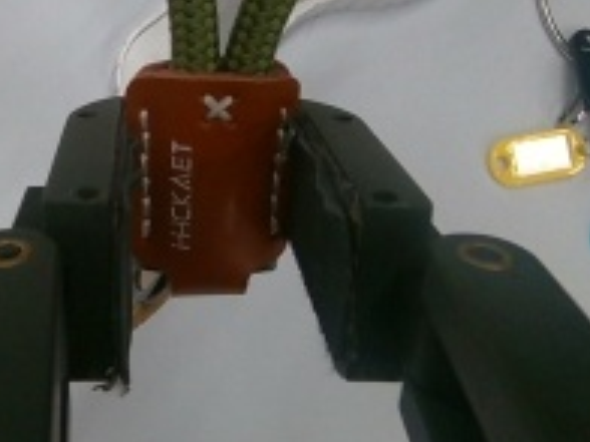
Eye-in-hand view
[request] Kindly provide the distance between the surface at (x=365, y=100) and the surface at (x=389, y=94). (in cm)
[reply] ~1.2 cm
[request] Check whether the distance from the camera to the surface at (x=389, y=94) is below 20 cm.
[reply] no
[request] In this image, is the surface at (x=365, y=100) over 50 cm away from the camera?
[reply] no
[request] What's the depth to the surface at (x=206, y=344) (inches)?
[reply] ~10.1 in
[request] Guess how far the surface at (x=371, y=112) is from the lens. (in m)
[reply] ~0.290 m
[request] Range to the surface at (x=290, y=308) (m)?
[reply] ~0.271 m
